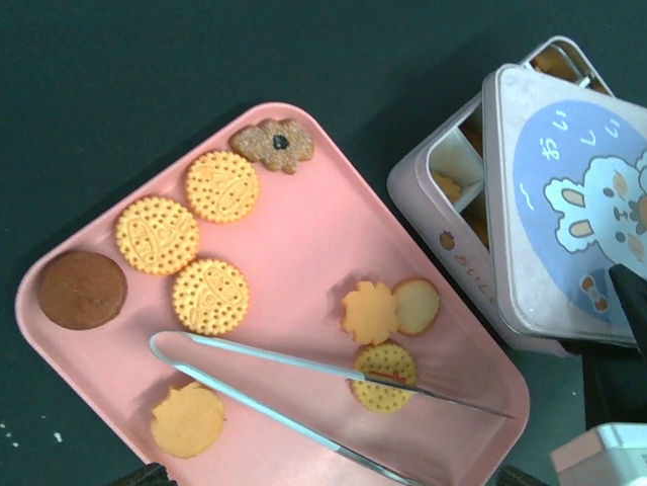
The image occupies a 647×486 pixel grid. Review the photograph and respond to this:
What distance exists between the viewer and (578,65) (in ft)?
1.124

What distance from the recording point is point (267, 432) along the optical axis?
0.281 meters

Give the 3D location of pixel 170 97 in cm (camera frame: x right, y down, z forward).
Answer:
(-10.2, -9.6, 29.4)

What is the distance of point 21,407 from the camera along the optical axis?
0.247 meters

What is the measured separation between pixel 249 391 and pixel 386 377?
94 millimetres

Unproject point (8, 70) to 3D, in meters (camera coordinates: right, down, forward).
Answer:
(-0.191, -0.104, 0.268)

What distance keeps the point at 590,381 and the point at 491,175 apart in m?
0.137

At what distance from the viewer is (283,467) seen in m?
0.281

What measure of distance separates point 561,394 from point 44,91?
0.434 metres

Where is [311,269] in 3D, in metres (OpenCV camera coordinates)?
(-0.008, 0.018, 0.303)

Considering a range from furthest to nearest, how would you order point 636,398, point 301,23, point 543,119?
point 301,23
point 543,119
point 636,398

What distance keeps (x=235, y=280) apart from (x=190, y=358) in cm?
5.5

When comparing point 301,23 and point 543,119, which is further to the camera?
point 301,23

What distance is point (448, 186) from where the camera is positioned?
0.317 meters

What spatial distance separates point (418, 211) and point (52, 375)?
0.825 ft

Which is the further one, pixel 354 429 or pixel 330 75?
pixel 330 75

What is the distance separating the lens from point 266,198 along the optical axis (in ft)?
0.986

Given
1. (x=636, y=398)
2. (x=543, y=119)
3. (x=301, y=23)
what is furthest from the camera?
(x=301, y=23)

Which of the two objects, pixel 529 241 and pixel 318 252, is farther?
pixel 318 252

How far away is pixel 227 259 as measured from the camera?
11.33 inches

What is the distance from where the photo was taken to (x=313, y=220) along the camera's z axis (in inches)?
12.16

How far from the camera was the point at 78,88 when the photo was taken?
0.278 metres

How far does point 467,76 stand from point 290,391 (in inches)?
11.39
